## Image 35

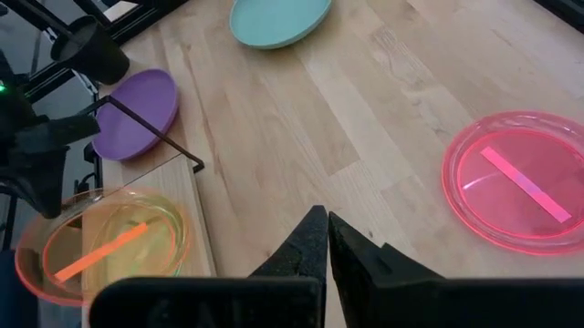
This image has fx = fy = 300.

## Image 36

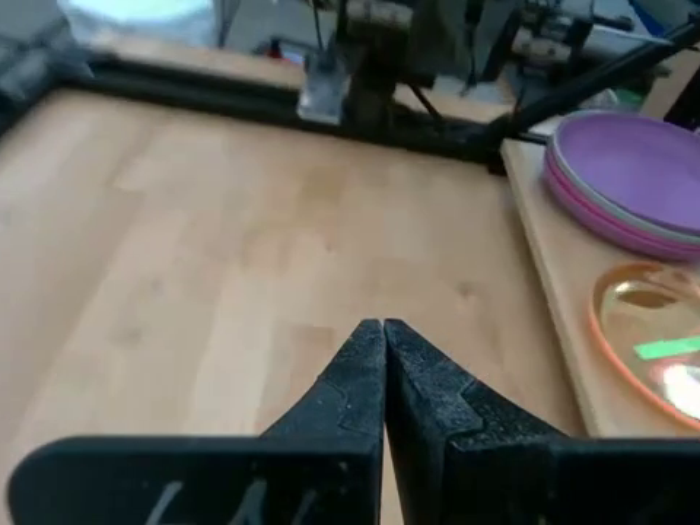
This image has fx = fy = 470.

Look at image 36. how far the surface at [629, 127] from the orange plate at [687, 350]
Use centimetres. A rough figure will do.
27 cm.
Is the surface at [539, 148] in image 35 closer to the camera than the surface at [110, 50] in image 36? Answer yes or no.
Yes.
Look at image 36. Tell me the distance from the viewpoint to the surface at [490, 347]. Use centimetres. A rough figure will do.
39 cm.
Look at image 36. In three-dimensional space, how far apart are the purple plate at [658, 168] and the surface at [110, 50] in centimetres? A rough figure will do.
66 cm.
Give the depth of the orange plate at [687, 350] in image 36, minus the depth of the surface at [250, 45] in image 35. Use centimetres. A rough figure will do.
-14 cm.
